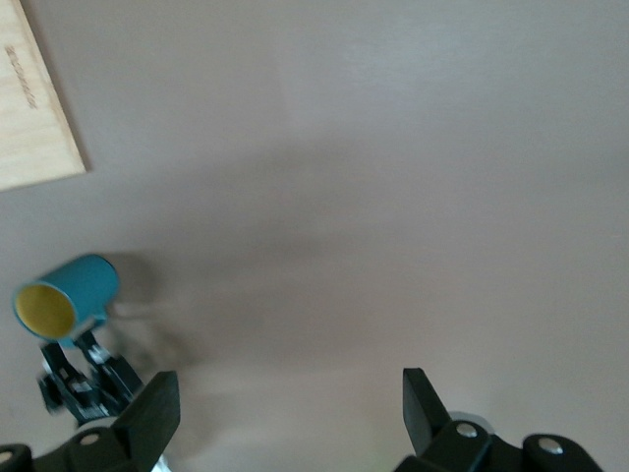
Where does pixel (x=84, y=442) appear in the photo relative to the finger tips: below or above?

Below.

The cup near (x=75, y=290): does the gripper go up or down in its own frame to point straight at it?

Down.

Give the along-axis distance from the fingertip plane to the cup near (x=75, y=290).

30 centimeters.

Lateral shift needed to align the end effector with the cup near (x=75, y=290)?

28 centimeters left.

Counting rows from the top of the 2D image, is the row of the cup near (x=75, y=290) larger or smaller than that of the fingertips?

Smaller.

